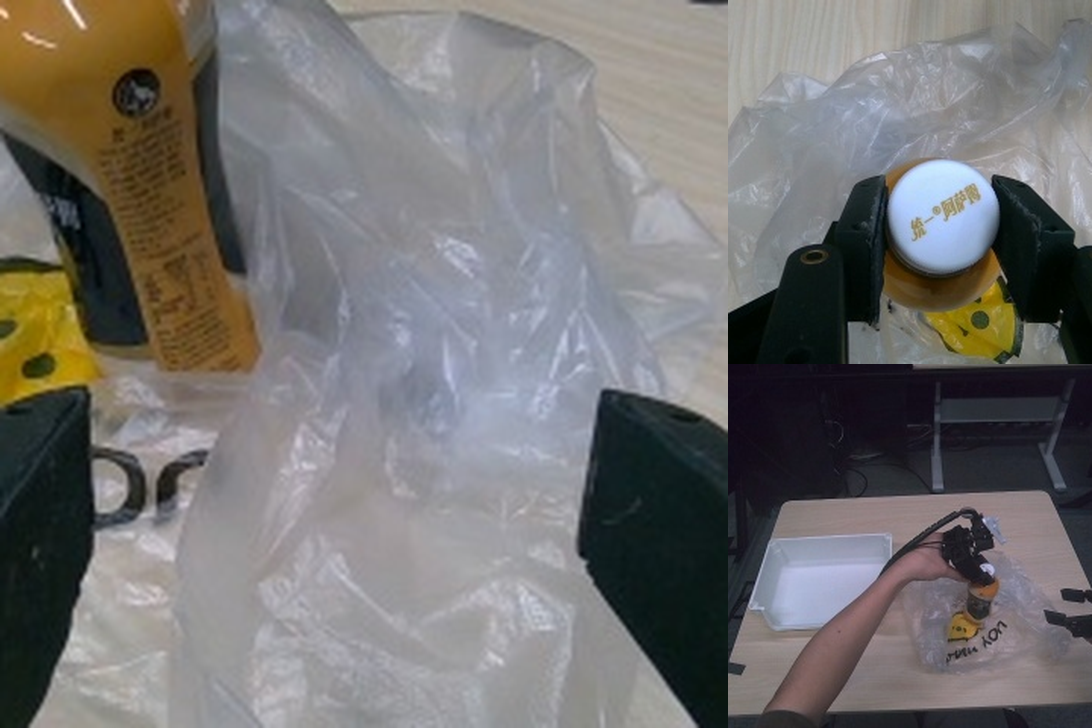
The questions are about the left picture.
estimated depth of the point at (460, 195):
236 mm
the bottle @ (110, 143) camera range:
171 mm
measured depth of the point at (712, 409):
250 mm
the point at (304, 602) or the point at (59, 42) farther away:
the point at (304, 602)
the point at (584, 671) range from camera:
170 mm
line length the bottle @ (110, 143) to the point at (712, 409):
188 mm
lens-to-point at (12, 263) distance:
274 mm
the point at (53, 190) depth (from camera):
187 mm
